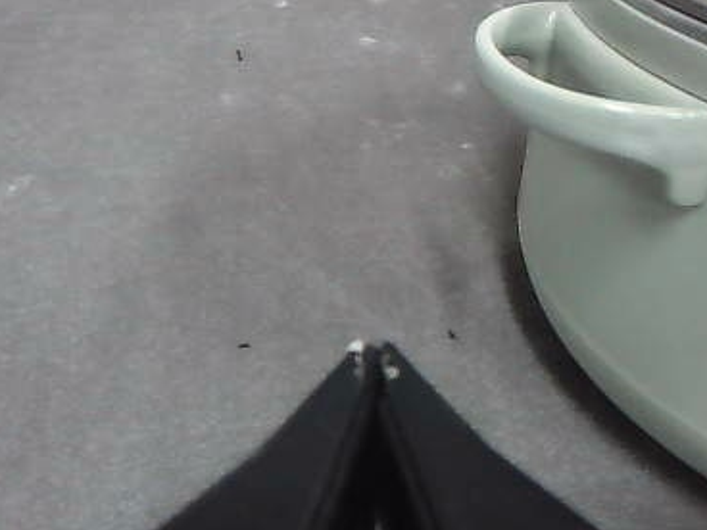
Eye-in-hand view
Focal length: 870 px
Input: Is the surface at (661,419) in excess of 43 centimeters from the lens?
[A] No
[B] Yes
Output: A
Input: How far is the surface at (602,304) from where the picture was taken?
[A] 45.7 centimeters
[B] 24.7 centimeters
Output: B
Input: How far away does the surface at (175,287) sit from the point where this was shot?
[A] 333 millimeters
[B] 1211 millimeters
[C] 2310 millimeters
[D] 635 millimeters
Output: A
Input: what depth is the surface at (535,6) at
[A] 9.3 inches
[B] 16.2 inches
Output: A
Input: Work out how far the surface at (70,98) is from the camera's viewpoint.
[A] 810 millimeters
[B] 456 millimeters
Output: B
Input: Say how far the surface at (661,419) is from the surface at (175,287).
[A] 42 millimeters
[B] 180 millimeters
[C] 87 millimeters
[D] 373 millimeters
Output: B
